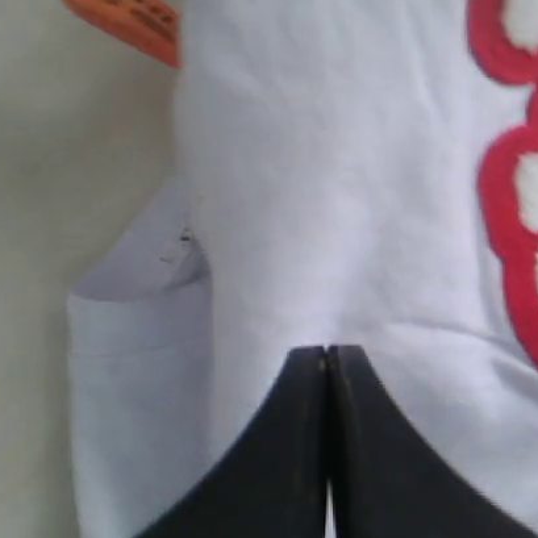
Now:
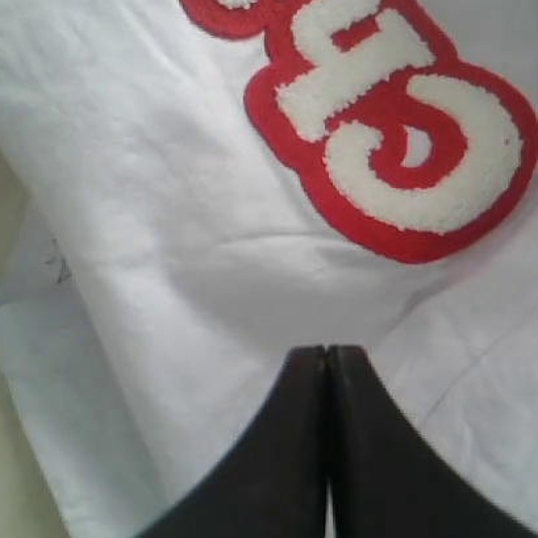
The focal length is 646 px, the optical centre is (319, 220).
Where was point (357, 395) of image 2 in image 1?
on the gripper
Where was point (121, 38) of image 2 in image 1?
[389, 51]
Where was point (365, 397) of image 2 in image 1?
on the gripper
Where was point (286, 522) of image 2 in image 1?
on the gripper
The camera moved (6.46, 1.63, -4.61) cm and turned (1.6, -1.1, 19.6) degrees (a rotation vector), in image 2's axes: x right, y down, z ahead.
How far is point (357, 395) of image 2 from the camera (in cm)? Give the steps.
Match in image 1: it moves with the camera, so can't triangulate
Estimated depth ≈ 9.5 cm
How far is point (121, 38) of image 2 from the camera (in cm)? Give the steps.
Match in image 1: (389, 51)
Lens distortion: small
Without the rotation = (389, 51) rotated by (-1.6, 1.1, -19.6) degrees = (343, 54)
Shift in x = 343 - 121 = 222 px
Pixels from centre = 343 - 319 = 24 px
Depth = (focal length · move right - pixels from centre · move ahead) / shift = (646 · 6.46 - 24 · (-4.61)) / 222 = (4173.16 - (-110.64)) / 222 = 4283.8 / 222 = 19.3 cm
